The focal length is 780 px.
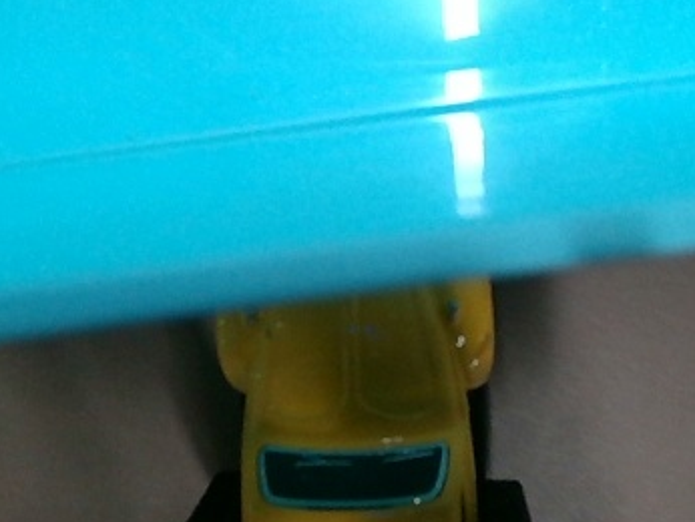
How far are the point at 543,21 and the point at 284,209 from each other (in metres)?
0.063

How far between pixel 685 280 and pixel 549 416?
0.041 meters

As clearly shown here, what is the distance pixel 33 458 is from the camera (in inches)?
6.80

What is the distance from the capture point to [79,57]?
15.4cm

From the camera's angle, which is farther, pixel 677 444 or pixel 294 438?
pixel 677 444

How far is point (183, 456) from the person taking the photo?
17.2 cm

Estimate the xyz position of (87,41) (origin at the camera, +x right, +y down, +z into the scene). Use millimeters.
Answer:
(-49, -42, 153)

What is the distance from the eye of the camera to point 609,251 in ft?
0.512

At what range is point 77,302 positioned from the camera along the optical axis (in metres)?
0.158

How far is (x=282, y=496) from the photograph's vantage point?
0.410ft

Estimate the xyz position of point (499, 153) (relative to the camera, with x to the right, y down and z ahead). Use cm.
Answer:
(3.0, -2.1, 15.2)

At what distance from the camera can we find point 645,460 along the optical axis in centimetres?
16.8

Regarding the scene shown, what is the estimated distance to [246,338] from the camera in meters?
0.140

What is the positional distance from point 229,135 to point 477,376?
0.067m

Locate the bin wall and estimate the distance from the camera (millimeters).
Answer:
(412,163), 153 millimeters

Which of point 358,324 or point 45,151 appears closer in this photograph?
point 358,324

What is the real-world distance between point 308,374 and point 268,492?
0.020 metres

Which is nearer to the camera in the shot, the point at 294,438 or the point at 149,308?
the point at 294,438
